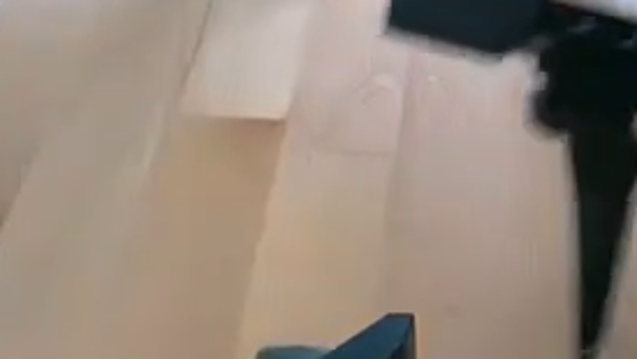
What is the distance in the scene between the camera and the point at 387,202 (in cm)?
29.1

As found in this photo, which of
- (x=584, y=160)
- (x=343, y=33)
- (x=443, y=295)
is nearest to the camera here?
(x=584, y=160)

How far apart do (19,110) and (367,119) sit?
0.140 metres

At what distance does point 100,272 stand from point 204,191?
4.7 centimetres

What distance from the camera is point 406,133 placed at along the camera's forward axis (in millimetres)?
311

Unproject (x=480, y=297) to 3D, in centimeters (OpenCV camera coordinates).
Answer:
(5.8, 4.2, 26.2)

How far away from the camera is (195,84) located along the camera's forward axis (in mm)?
337

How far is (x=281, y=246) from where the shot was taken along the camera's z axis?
0.283 m

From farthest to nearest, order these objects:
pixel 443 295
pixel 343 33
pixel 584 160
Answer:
pixel 343 33 > pixel 443 295 > pixel 584 160

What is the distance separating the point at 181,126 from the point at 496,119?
5.10 inches

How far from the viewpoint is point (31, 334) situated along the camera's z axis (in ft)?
0.891

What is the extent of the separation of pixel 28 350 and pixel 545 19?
199 mm

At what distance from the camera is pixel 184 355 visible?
0.261 metres

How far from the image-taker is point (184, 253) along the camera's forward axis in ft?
0.936

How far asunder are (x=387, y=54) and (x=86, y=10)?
138 mm

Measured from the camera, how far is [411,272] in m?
0.271

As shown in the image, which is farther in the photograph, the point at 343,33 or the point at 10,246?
the point at 343,33

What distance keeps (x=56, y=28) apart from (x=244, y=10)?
8.1cm

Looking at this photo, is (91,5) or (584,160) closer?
(584,160)

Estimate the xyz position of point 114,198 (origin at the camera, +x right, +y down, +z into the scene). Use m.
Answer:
(-0.074, 0.008, 0.304)

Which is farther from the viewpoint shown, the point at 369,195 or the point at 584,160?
the point at 369,195

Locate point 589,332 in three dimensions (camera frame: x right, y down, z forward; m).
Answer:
(0.076, 0.043, 0.199)

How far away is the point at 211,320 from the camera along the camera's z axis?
0.267 m
